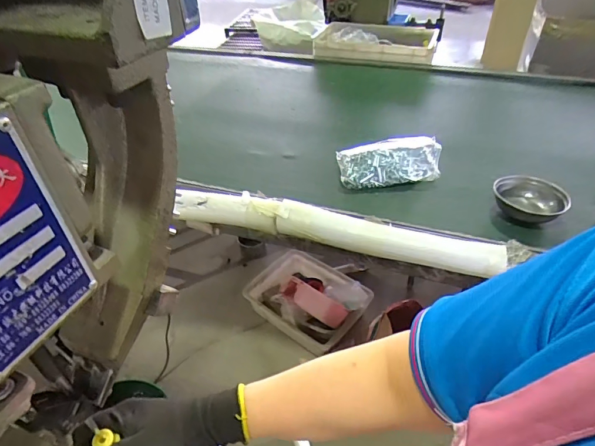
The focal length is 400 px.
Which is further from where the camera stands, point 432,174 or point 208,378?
point 208,378

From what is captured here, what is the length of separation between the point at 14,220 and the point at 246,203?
768mm

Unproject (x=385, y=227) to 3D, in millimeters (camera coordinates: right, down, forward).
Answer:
(199, 10, 893)

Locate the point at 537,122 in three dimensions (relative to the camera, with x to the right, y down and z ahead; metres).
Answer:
(0.880, -0.369, 1.448)

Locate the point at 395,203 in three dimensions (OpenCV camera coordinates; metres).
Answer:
(0.254, -0.049, 1.022)

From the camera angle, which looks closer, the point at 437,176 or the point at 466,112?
the point at 437,176

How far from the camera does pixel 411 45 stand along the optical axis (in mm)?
2085

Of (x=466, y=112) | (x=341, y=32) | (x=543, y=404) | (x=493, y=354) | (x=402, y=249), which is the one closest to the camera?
(x=543, y=404)

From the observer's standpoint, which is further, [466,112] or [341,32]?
[341,32]

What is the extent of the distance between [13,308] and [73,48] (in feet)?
0.435

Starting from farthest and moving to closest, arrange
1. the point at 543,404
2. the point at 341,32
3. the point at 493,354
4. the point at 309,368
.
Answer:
the point at 341,32 → the point at 309,368 → the point at 493,354 → the point at 543,404

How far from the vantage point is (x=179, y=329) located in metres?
1.776

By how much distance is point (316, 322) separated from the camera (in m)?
1.706

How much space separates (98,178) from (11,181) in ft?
0.274

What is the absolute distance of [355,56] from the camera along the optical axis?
2.070 m

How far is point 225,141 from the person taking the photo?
124.2 centimetres

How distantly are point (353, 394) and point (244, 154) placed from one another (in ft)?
3.100

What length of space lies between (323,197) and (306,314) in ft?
2.657

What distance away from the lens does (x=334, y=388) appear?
0.353m

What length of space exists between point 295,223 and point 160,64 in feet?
2.265

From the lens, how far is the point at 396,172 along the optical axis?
1066 mm

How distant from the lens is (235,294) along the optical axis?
2.009 metres

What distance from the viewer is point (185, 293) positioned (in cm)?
191.7
